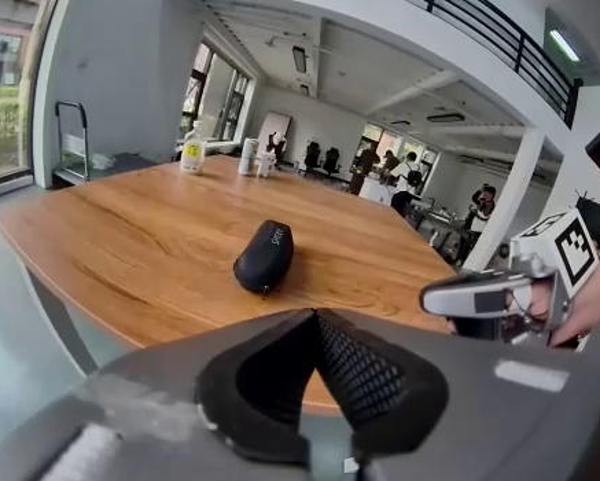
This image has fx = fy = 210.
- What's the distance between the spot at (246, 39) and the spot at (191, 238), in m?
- 4.18 m
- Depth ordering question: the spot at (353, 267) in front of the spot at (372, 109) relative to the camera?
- yes
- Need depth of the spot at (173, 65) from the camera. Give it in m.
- 2.01 m
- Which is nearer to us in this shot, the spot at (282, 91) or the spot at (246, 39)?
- the spot at (246, 39)
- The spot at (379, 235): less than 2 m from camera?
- yes
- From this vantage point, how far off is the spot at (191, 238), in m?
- 0.34 m
